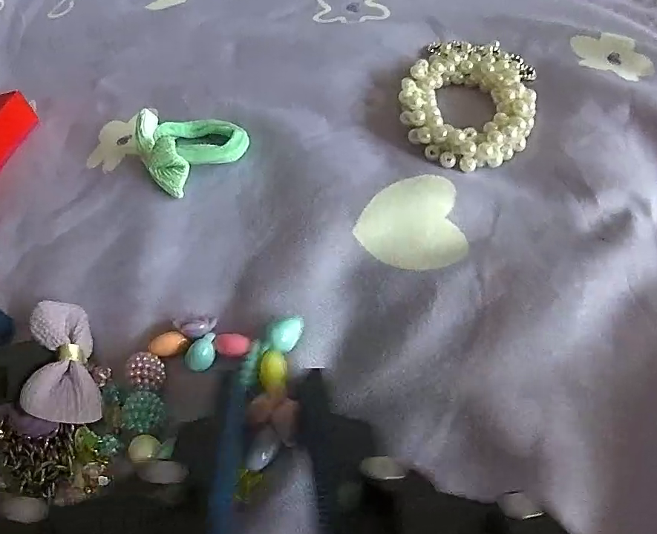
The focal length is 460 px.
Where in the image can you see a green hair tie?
(187,151)

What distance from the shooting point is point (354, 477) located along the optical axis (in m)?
0.081

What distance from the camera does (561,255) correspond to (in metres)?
0.128

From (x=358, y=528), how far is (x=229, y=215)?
11.9 centimetres

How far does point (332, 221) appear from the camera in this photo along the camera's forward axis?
0.493 ft

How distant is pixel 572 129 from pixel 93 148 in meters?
0.221

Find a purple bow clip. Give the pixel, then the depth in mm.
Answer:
(62,381), 122 mm

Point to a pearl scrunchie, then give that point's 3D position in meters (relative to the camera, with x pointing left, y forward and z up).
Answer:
[469,114], at (-0.056, 0.165, 0.059)

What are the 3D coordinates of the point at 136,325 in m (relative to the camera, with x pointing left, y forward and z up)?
(0.064, 0.143, -0.020)

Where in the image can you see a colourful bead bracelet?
(206,351)

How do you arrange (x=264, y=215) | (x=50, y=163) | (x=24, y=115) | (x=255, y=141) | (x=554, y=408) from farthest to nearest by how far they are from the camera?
(x=24, y=115)
(x=50, y=163)
(x=255, y=141)
(x=264, y=215)
(x=554, y=408)

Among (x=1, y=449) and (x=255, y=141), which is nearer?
(x=1, y=449)

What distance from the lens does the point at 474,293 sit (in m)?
0.126

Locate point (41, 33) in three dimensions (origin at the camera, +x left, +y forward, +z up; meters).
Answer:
(0.250, 0.313, 0.214)

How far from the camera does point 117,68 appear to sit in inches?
9.65

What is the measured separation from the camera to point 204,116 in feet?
0.637

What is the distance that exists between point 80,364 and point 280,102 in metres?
0.132

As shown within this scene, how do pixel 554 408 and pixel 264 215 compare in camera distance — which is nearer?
pixel 554 408

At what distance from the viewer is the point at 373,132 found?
16.9 cm

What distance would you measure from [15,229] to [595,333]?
0.802 ft

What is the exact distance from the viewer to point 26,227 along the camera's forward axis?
18.6 cm
